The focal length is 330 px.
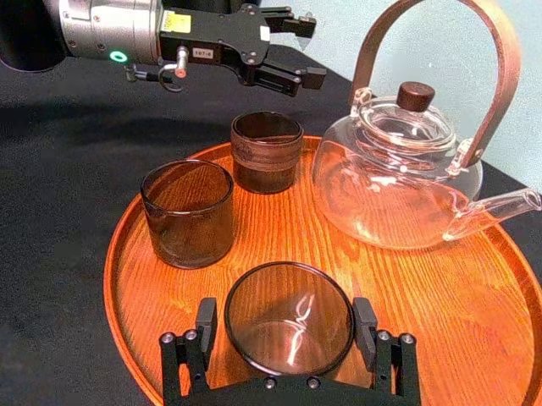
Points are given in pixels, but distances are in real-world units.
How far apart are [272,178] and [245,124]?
6.7 cm

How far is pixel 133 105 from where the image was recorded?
491 millimetres

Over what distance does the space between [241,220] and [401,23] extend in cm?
41.9

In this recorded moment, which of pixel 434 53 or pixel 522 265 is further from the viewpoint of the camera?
pixel 434 53

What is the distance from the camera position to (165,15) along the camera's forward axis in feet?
0.989

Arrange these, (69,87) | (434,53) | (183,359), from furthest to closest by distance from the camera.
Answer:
1. (69,87)
2. (434,53)
3. (183,359)

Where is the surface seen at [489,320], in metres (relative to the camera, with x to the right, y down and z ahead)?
(0.157, 0.081, 0.239)

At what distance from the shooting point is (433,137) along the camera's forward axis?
0.255 meters

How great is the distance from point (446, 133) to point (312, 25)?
0.183 meters

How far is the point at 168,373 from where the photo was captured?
0.139 metres

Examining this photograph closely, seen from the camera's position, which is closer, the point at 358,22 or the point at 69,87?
the point at 69,87

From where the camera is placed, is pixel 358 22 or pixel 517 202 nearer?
pixel 517 202

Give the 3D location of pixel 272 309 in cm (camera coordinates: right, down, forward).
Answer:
(0.0, 6.2, 20.3)

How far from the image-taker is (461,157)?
23.9 centimetres

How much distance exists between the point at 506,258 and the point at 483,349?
0.331 feet

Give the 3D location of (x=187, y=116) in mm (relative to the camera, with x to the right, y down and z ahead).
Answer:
(-121, -130, 472)

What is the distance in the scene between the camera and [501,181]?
1.277 ft

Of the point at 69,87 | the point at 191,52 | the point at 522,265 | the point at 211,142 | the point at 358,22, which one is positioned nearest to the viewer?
the point at 522,265

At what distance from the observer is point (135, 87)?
21.36 inches

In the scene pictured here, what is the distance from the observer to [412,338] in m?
0.150

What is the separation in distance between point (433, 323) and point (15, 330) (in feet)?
0.927

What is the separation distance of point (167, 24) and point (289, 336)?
0.281 metres

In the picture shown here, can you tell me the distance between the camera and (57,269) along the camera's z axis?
25.6cm
